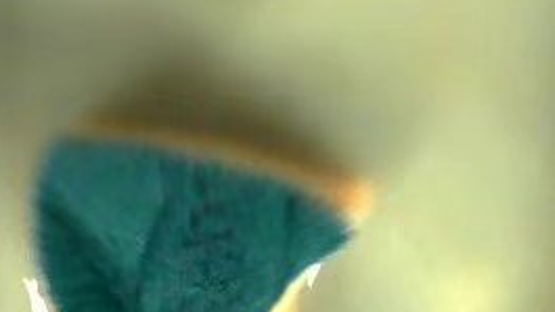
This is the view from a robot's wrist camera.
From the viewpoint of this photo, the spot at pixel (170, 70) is 0.142 metres away.
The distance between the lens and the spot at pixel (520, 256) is 0.146 metres.
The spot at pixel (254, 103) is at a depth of 0.142 metres.
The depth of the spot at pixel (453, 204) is 0.145 metres.
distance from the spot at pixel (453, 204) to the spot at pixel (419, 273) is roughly 0.017 metres
